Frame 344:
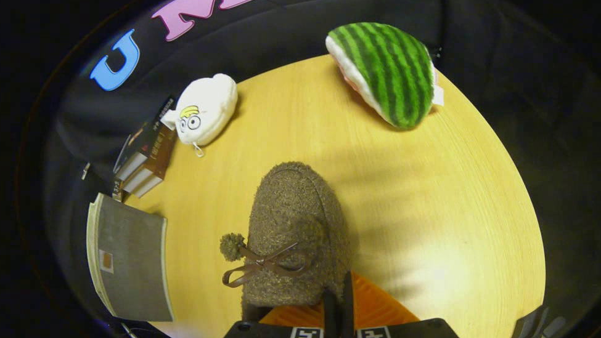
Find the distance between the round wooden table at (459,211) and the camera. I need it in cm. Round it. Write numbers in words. Seventeen centimetres
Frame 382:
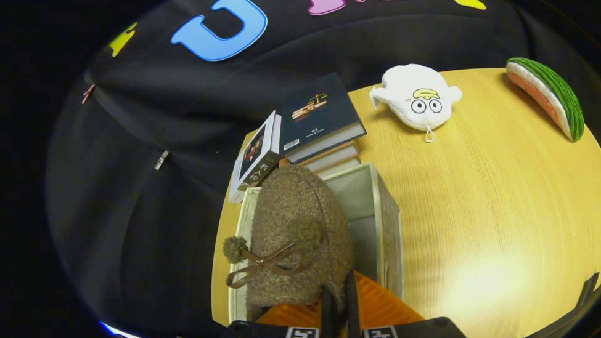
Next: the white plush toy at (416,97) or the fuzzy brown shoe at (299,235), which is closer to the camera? The fuzzy brown shoe
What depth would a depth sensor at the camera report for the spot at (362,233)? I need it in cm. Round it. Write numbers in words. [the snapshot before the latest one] Twenty-one centimetres
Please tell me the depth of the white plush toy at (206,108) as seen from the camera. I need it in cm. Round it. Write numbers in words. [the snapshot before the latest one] Thirty-seven centimetres
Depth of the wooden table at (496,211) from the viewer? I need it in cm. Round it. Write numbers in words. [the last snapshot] Twenty centimetres
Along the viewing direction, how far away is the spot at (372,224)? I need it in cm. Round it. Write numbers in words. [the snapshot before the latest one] Twenty-one centimetres
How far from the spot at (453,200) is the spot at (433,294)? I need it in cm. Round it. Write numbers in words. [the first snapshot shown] Thirteen centimetres
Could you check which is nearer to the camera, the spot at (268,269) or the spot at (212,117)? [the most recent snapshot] The spot at (268,269)
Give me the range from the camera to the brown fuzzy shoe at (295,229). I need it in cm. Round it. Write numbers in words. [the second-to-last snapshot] Twelve centimetres
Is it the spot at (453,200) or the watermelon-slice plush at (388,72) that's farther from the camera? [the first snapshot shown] The watermelon-slice plush at (388,72)
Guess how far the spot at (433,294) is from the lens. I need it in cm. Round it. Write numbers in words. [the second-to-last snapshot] Fourteen centimetres
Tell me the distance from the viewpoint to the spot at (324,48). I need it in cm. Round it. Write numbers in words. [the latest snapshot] Fifty-five centimetres
